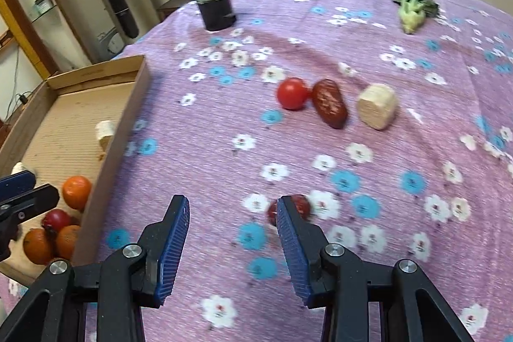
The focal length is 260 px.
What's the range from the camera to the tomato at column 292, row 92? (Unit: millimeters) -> 231
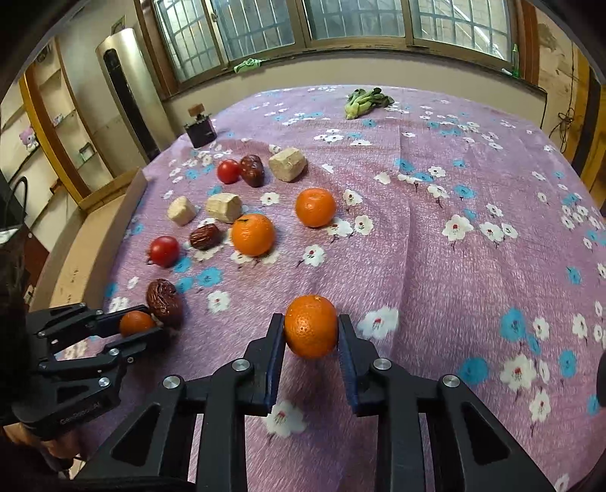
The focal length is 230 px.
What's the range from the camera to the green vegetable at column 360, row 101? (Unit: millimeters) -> 349
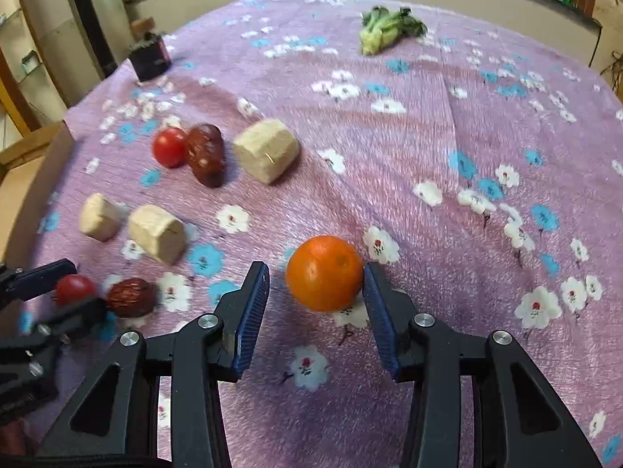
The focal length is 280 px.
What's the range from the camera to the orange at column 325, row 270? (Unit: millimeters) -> 107
